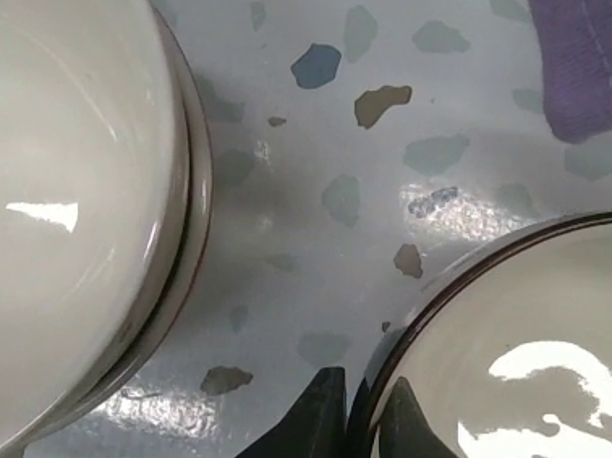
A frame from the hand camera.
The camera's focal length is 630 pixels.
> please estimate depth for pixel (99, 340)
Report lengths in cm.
10 cm
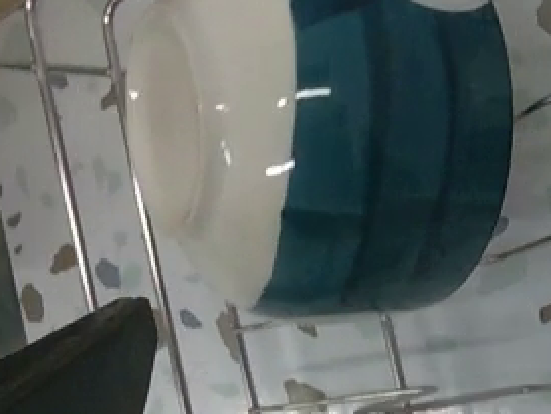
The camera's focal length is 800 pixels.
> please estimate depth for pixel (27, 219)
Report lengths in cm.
38 cm
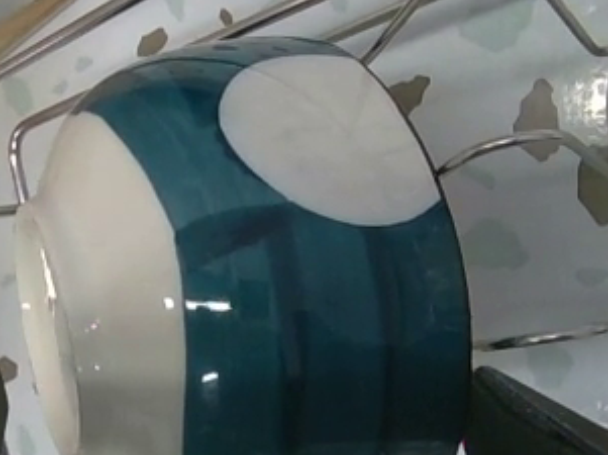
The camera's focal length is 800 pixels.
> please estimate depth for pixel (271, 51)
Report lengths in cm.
15 cm
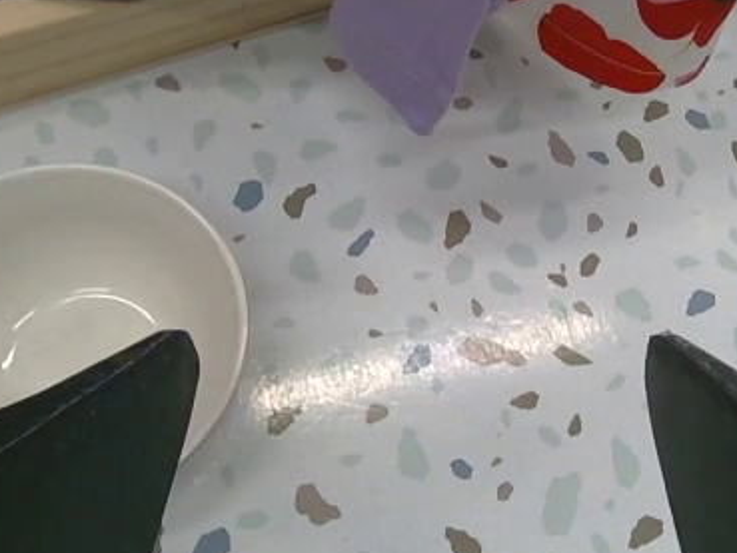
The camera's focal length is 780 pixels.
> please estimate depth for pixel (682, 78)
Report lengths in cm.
29 cm
